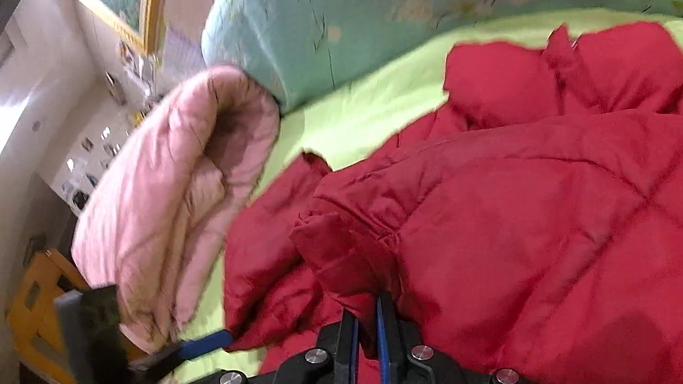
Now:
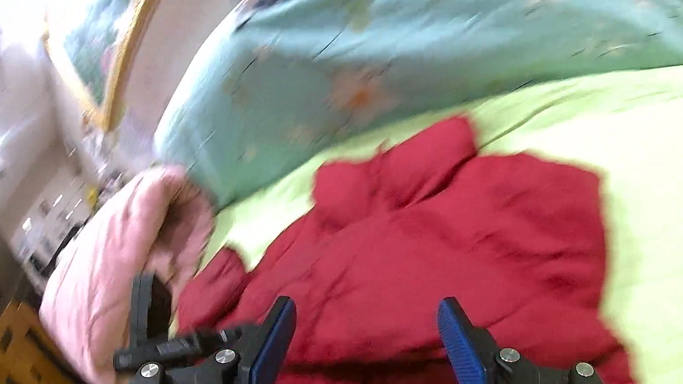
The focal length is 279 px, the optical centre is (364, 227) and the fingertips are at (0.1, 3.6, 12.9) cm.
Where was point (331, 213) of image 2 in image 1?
[482, 111]
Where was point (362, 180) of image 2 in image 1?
[538, 69]
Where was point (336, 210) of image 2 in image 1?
[491, 107]
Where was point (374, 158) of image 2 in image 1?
[551, 44]
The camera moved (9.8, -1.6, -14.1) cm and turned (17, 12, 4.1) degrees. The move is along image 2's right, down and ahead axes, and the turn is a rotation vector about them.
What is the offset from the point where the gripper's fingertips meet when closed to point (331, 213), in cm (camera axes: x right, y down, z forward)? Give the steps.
In image 1: (482, 111)
Lens distortion: too large to triangulate
Depth ≈ 37.3 cm
Right of the camera = (x - centre x) · depth / focal length = (331 - 364) · 37.3 / 279 = -4.4 cm
Down from the camera = (y - centre y) · depth / focal length = (213 - 227) · 37.3 / 279 = -1.9 cm
Offset = (right, down, depth) - fingertips = (-4.4, -1.9, 37.3) - (0.1, 3.6, 12.9) = (-4.5, -5.5, 24.4) cm
If I closed now, would that point be between the fingertips? no
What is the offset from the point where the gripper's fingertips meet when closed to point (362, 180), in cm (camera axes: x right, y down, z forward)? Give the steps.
In image 1: (538, 69)
Lens distortion: too large to triangulate
Depth ≈ 36.9 cm
Right of the camera = (x - centre x) · depth / focal length = (362 - 364) · 36.9 / 279 = -0.3 cm
Down from the camera = (y - centre y) · depth / focal length = (180 - 227) · 36.9 / 279 = -6.2 cm
Offset = (right, down, depth) - fingertips = (-0.3, -6.2, 36.9) - (0.1, 3.6, 12.9) = (-0.4, -9.8, 24.0) cm
If I closed now, would that point be between the fingertips? no
